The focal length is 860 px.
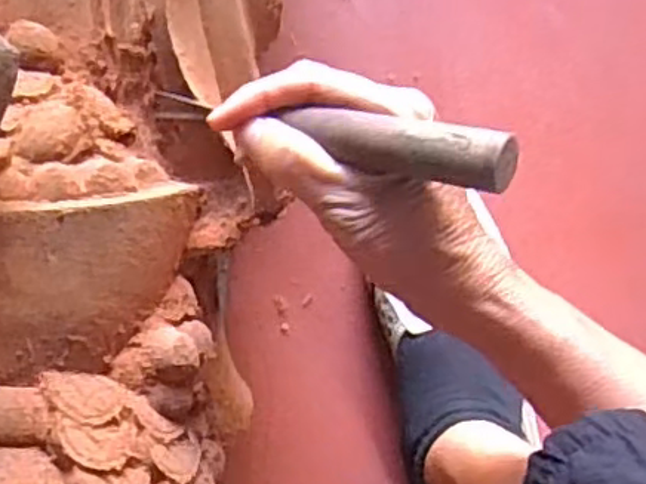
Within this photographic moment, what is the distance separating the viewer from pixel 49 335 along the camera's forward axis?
0.35 metres

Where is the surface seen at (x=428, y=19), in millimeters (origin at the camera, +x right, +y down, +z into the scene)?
(66, -142, 564)

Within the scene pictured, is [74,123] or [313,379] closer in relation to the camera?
[74,123]

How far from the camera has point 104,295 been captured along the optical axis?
0.36 meters

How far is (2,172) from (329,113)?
0.454 ft

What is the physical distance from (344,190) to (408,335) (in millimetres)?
176

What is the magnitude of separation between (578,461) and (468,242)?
0.10m

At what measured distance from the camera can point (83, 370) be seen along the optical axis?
0.36 m

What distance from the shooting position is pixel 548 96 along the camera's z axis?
0.57 m

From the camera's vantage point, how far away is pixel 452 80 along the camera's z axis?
0.56 metres

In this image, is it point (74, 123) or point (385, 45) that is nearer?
point (74, 123)

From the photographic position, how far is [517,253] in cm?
56.1

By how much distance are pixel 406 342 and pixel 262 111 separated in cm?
19.7

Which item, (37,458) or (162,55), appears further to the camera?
(162,55)

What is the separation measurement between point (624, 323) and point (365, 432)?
0.18 metres

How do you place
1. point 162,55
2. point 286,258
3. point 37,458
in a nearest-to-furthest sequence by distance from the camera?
1. point 37,458
2. point 162,55
3. point 286,258

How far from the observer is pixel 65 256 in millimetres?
346

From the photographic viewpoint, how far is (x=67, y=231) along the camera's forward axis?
1.130 ft

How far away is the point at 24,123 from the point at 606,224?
374 mm

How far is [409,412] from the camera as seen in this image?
19.47 inches

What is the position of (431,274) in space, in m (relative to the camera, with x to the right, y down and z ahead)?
(0.042, 0.013, 0.344)

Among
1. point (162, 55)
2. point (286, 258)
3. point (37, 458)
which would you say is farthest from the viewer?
point (286, 258)

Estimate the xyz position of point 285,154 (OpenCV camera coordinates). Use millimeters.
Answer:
(-16, -34, 337)
